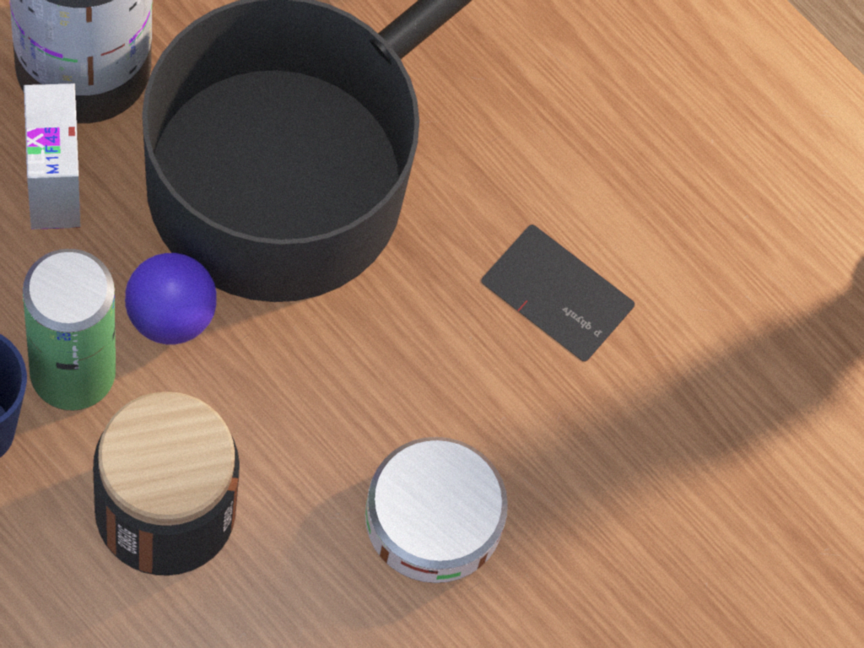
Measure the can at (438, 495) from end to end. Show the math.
Real size ≈ 8.9 cm
Endpoints: (418, 579), (453, 438)
Size in pixels = √((453 − 418)² + (579 − 438)²) = 145 px
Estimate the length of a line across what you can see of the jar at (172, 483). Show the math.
Real size ≈ 8.4 cm
Endpoints: (94, 483), (238, 483)
Size in pixels = 238 − 94 = 144 px
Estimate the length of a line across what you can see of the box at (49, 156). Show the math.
Real size ≈ 3.1 cm
Endpoints: (26, 157), (77, 155)
Size in pixels = √((77 − 26)² + (157 − 155)²) = 51 px
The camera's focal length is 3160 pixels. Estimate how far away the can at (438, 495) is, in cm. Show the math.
Depth = focal length × real size ÷ size in pixels = 3160 × 8.9 ÷ 145 = 194.0 cm
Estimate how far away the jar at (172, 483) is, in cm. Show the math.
Depth = focal length × real size ÷ size in pixels = 3160 × 8.4 ÷ 144 = 184.3 cm
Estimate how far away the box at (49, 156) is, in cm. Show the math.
Depth = focal length × real size ÷ size in pixels = 3160 × 3.1 ÷ 51 = 192.1 cm
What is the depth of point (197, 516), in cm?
183.2
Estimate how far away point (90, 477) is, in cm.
193.3
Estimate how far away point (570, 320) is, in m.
2.000
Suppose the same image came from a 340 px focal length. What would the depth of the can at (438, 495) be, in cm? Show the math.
Depth = focal length × real size ÷ size in pixels = 340 × 8.9 ÷ 145 = 20.9 cm
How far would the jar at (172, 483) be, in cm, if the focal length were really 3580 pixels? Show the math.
Depth = focal length × real size ÷ size in pixels = 3580 × 8.4 ÷ 144 = 208.8 cm
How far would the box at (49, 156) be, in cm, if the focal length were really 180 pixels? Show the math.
Depth = focal length × real size ÷ size in pixels = 180 × 3.1 ÷ 51 = 10.9 cm
